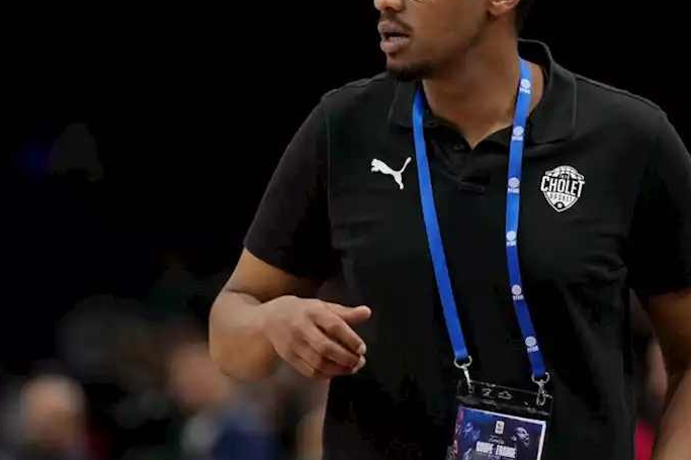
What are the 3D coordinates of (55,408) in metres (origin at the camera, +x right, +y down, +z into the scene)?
(-1.27, 0.78, 17.10)

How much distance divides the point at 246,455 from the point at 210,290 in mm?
6548

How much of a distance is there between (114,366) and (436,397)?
15785 mm

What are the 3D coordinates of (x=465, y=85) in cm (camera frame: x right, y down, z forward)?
(18, -21, 578)

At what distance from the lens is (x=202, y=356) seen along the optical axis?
16966 millimetres

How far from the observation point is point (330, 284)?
1157 centimetres

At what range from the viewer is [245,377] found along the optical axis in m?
5.98

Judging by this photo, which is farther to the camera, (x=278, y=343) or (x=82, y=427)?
(x=82, y=427)

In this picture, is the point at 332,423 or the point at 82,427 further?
the point at 82,427

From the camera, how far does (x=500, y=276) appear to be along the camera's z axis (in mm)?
5579

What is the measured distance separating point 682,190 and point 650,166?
69 mm

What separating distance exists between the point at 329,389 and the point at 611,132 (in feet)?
1.92

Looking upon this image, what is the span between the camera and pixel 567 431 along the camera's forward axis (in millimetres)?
5578

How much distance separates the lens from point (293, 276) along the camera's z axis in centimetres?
600

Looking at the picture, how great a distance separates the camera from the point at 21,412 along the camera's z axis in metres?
19.0

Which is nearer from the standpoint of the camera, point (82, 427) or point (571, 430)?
point (571, 430)

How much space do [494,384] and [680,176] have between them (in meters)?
0.47

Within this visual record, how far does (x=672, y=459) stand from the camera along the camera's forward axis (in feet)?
18.9

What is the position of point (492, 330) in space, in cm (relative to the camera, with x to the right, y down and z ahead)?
(21, 14, 558)

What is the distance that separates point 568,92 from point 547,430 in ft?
1.96

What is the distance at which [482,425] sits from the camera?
552 cm
